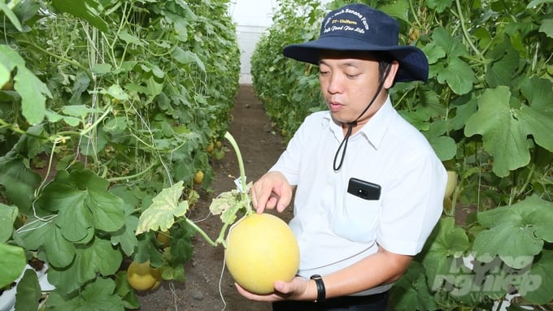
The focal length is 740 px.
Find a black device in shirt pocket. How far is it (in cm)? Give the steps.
Pixel: (363, 189)
Opposite edges: (347, 184), (379, 193)
Size in the image = √((379 − 347)² + (193 − 184)²) = 33 px
Physical size ≈ 7.3 cm
Depth = focal length × physical size / size in the image = 740 × 7.3 / 33 = 163.7 cm
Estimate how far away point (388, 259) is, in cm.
156.5
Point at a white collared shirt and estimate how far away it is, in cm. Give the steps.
Pixel: (348, 213)
Opposite edges: (291, 226), (433, 152)
Size in the image = √((433 − 291)² + (226 − 152)²) = 160 px
Physical size ≈ 36.0 cm
Depth = focal length × physical size / size in the image = 740 × 36.0 / 160 = 166.5 cm
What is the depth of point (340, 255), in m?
1.692
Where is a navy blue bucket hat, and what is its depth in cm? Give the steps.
Pixel: (363, 38)
Opposite edges: (286, 46), (423, 53)
Size in the image = √((423 − 286)² + (53 − 46)²) = 137 px
Physical size ≈ 30.2 cm
Depth = focal length × physical size / size in the image = 740 × 30.2 / 137 = 163.1 cm
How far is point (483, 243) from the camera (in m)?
1.747
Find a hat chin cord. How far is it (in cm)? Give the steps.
Pixel: (354, 124)
Opposite edges: (333, 167), (390, 66)
Size in the image = √((390 − 333)² + (167 − 66)²) = 116 px
Physical size ≈ 27.0 cm
Depth = focal length × physical size / size in the image = 740 × 27.0 / 116 = 172.2 cm
